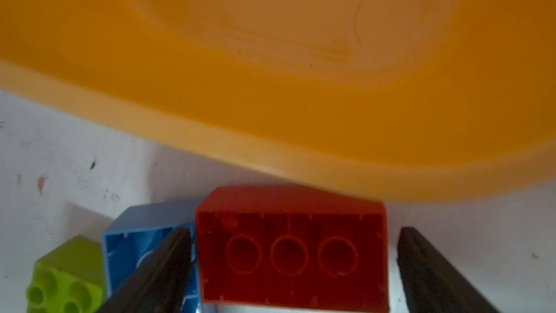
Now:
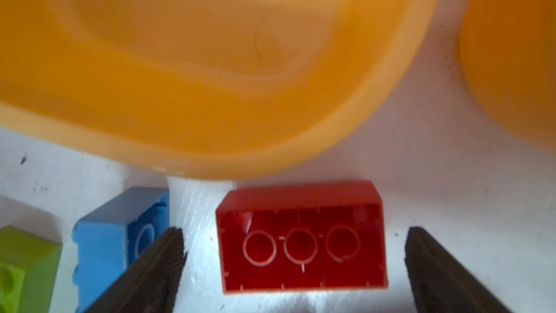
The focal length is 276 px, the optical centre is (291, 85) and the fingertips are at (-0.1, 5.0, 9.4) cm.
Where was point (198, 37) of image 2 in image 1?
[286, 21]
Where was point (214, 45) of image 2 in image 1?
[305, 31]
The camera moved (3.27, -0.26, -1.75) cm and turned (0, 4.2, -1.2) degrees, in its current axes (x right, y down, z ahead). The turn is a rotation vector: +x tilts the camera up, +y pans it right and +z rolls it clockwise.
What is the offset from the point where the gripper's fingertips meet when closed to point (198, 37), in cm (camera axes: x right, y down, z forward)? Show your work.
In image 1: (286, 21)
Lens distortion: small
Without the rotation = (286, 21) rotated by (0, -4.2, 1.2) degrees = (267, 20)
Parallax in x = 267 − 198 = 69 px
Pixels from centre = 267 − 291 = -24 px
Depth = (focal length × move right − pixels from centre × move ahead) / parallax = (276 × 3.27 − (-24) × (-1.75)) / 69 = (902.52 − 42) / 69 = 860.52 / 69 = 12.5 cm
Right of the camera ≈ -4.2 cm
Down from the camera ≈ -2.0 cm
From the fingertips = (right, down, depth) − fingertips = (-4.2, -2.0, 12.5) − (-0.1, 5.0, 9.4) = (-4.1, -7.0, 3.1) cm
Between the fingers? no
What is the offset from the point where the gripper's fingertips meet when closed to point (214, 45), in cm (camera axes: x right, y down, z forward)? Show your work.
In image 1: (305, 31)
Lens distortion: small
Without the rotation = (305, 31) rotated by (0, -4.2, 1.2) degrees = (286, 31)
Parallax in x = 286 − 214 = 72 px
Pixels from centre = 286 − 291 = -5 px
Depth = (focal length × move right − pixels from centre × move ahead) / parallax = (276 × 3.27 − (-5) × (-1.75)) / 72 = (902.52 − 8.75) / 72 = 893.77 / 72 = 12.4 cm
Right of the camera = (x − centre x) × depth / focal length = (214 − 291) × 12.4 / 276 = -3.5 cm
Down from the camera = (y − centre y) × depth / focal length = (45 − 85) × 12.4 / 276 = -1.8 cm
From the fingertips = (right, down, depth) − fingertips = (-3.5, -1.8, 12.4) − (-0.1, 5.0, 9.4) = (-3.4, -6.8, 3.0) cm
Between the fingers? no
